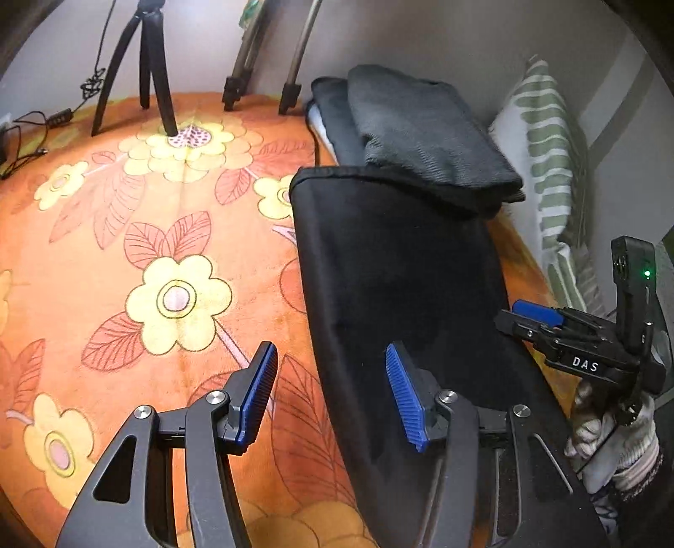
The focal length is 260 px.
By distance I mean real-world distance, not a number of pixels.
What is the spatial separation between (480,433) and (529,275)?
42.6 cm

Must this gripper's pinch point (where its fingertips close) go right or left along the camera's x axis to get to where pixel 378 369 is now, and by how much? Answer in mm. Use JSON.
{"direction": "right", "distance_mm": 24}

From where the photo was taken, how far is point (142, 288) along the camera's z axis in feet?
0.42

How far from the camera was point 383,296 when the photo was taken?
0.15m

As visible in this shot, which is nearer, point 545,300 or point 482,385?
point 482,385

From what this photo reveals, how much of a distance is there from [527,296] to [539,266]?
0.24 metres

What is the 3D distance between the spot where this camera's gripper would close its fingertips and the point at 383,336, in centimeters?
3.0

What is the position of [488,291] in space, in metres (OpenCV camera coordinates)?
(0.131, 0.011, 0.192)

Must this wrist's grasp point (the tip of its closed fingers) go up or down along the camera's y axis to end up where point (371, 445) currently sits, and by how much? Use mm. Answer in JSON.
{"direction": "down", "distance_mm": 45}

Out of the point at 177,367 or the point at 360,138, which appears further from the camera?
the point at 360,138

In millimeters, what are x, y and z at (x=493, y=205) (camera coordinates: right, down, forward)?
(205, -93, 278)

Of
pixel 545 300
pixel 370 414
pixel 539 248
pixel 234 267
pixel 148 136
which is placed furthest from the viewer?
pixel 539 248

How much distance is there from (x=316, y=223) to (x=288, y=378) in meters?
0.10

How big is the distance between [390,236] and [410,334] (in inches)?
2.64

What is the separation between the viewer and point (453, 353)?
0.15 m

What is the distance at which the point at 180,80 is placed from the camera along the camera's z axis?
10.62 inches

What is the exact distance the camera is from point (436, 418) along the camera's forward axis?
0.07 m

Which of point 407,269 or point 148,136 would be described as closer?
point 407,269

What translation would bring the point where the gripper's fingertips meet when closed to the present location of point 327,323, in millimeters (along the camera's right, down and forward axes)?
(-3, -11, 5)

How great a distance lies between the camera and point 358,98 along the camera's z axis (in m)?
0.27

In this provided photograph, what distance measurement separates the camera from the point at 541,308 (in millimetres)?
204

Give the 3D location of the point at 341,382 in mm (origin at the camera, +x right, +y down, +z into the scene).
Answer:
(4, 51, 122)

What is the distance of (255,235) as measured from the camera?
0.18m

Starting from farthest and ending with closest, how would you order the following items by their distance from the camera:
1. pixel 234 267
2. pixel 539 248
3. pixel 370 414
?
pixel 539 248 → pixel 234 267 → pixel 370 414

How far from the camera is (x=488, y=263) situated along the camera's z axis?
0.664 feet

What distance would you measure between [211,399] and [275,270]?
112 millimetres

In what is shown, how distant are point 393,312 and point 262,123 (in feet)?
0.96
